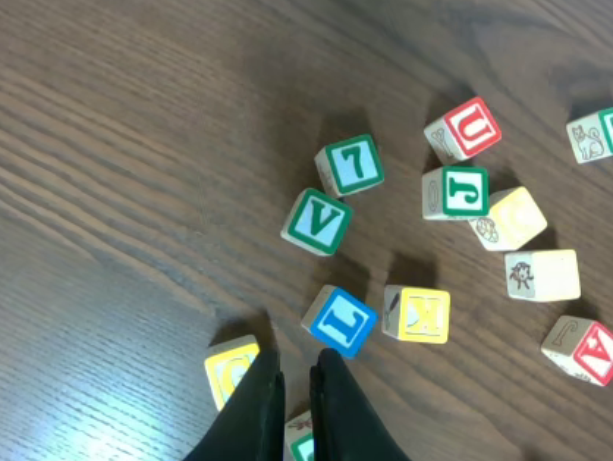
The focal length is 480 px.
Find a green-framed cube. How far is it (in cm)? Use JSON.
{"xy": [346, 160], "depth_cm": 27.7}
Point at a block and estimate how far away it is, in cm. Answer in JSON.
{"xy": [581, 345], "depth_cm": 28.8}
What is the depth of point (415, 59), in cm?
32.3
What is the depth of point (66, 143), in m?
0.283
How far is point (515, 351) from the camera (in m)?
0.313
